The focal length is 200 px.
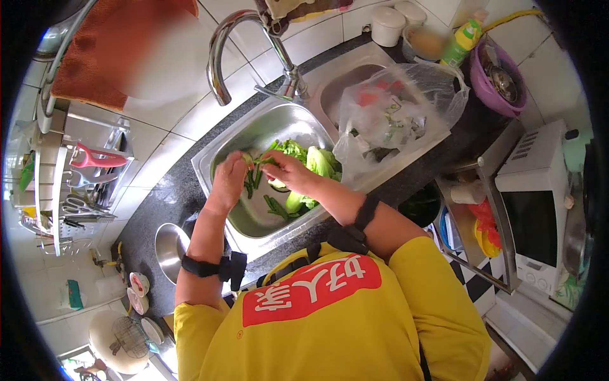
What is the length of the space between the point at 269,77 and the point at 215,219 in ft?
1.52

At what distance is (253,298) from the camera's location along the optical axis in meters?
0.24

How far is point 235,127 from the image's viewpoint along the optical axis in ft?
1.86

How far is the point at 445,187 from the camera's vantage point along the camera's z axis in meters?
0.77

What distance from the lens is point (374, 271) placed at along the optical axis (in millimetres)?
218

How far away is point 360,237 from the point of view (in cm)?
30.8

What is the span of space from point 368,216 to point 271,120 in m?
0.47

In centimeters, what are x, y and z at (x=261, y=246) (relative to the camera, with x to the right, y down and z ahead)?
(-11.4, 16.6, 53.6)

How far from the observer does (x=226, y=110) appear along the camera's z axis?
568 mm

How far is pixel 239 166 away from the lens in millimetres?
302

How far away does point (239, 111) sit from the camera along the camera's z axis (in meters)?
0.57

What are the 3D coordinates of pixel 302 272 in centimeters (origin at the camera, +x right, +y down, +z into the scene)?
(0.2, 12.7, 28.0)

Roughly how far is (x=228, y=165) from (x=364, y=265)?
251mm

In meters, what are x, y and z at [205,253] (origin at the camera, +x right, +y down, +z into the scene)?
(-0.151, 0.101, 0.268)

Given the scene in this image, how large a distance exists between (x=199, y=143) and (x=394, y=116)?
61.3 cm

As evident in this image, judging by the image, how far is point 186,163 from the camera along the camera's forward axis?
1.988 ft
